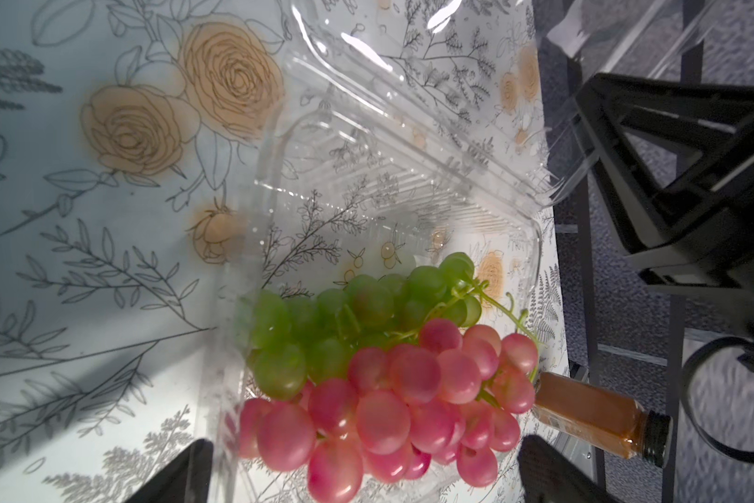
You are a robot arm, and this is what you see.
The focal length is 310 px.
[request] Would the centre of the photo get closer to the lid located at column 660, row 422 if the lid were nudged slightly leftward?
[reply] yes
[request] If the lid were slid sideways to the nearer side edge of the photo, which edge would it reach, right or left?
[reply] right
